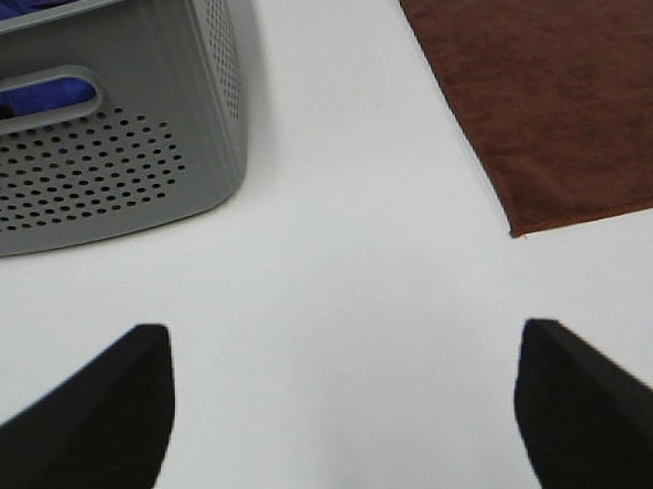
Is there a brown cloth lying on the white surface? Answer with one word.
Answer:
Yes
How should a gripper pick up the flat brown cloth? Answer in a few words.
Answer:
Pinch a corner and lift gently
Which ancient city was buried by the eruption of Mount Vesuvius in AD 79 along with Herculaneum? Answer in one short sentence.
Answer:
The Roman city of Pompeii was buried by the eruption.
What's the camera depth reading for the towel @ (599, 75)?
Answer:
Approximately 52.7 cm
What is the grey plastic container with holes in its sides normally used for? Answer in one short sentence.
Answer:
It is normally used for holding and carrying things such as laundry.
